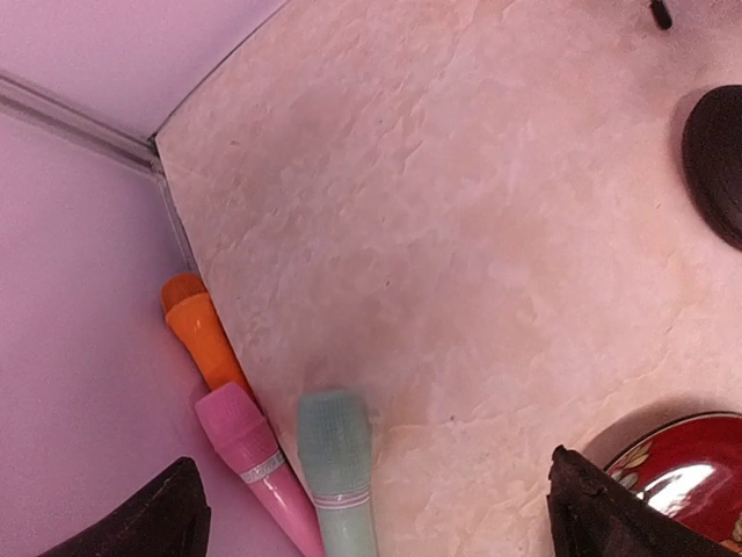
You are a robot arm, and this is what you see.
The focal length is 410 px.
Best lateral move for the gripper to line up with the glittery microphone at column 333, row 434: left.
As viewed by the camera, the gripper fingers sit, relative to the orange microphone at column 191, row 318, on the right.
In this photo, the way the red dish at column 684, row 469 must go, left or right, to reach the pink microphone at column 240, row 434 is left.
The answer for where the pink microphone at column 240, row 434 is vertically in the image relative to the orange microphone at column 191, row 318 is down.
